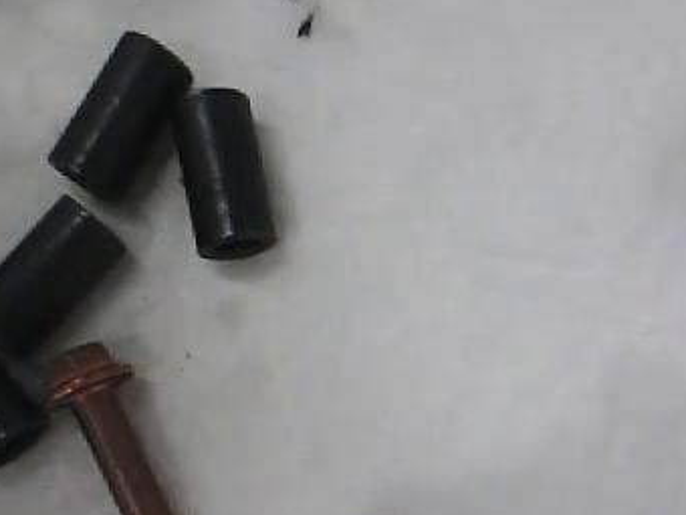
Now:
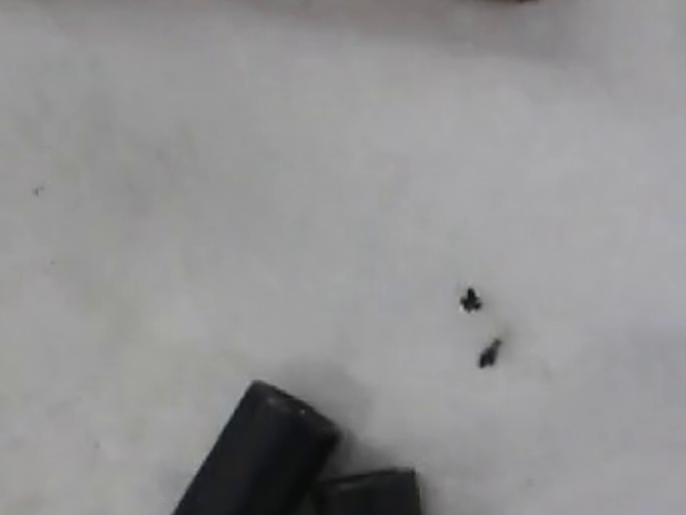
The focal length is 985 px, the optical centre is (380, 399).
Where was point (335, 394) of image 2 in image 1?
[187, 59]
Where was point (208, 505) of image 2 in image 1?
[92, 126]
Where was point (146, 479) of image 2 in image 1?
[45, 129]
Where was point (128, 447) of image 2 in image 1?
[30, 106]
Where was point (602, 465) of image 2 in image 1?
[387, 100]
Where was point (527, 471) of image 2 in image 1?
[333, 108]
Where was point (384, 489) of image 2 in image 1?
[223, 106]
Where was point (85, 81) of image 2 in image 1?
out of view
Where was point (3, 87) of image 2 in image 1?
out of view
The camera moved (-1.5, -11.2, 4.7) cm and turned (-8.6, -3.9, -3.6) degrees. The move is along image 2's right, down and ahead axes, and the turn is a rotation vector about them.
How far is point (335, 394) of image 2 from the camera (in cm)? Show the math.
Match in image 1: (187, 59)
Lens distortion: small
With the camera's turn undone = (187, 59) rotated by (8.6, 3.9, 3.6) degrees = (273, -122)
Shift in y = -122 - 394 = -516 px
Pixels from centre = -122 - 399 = -521 px
Depth = (focal length · move down - pixels from centre · move ahead) / shift = (985 · (-11.2) - (-521) · 4.7) / (-516) = (-11032 - (-2448.7)) / (-516) = -8583.3 / (-516) = 16.6 cm
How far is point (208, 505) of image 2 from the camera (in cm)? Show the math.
Match in image 1: (92, 126)
Lens distortion: small
With the camera's turn undone = (92, 126) rotated by (8.6, 3.9, 3.6) degrees = (173, -52)
Shift in y = -52 - 505 = -557 px
Pixels from centre = -52 - 399 = -451 px
Depth = (focal length · move down - pixels from centre · move ahead) / shift = (985 · (-11.2) - (-451) · 4.7) / (-557) = (-11032 - (-2119.7)) / (-557) = -8912.3 / (-557) = 16.0 cm
